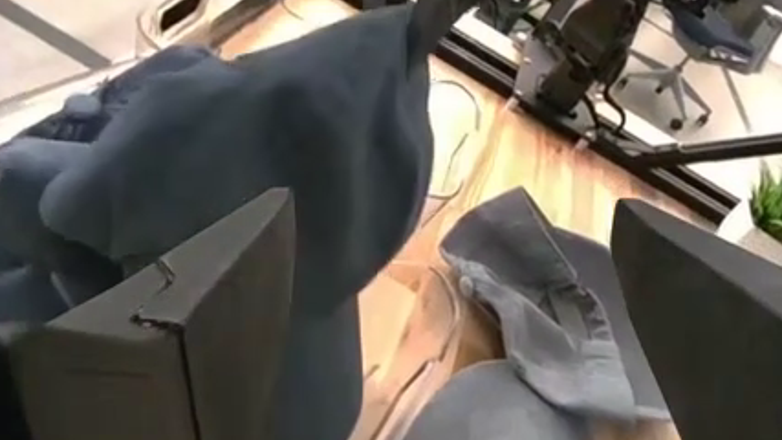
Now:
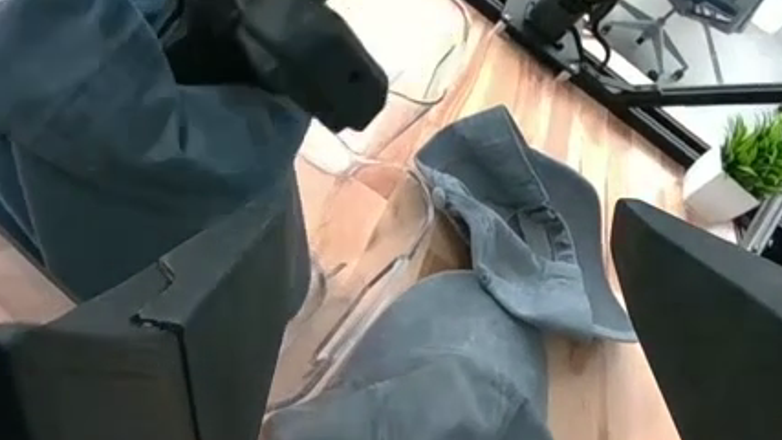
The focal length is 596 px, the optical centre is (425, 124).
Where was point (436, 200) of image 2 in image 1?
[464, 290]
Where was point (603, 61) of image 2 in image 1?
[619, 124]
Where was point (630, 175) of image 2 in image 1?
hidden
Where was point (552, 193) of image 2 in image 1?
[580, 270]
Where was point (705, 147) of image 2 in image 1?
[735, 201]
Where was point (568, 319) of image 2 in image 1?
[610, 403]
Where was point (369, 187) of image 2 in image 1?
[396, 281]
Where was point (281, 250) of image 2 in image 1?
on the gripper
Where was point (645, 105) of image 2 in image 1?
[667, 164]
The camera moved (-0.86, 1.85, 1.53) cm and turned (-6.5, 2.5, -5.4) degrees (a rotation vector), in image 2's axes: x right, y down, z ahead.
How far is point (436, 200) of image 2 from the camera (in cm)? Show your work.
Same point in image 1: (464, 290)
Lens distortion: small
Without the rotation = (464, 290) rotated by (6.5, -2.5, 5.4) degrees = (425, 221)
Disparity in y = 221 - 200 = 21 px
Pixels from centre = 221 - 124 = 97 px
Depth = (focal length · move down - pixels from centre · move ahead) / disparity = (596 · 1.85 - 97 · 1.53) / 21 = (1102.6 - 148.41) / 21 = 954.19 / 21 = 45.4 cm
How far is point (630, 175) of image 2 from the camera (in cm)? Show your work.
Same point in image 1: hidden, so can't triangulate
Estimated depth ≈ 73.8 cm
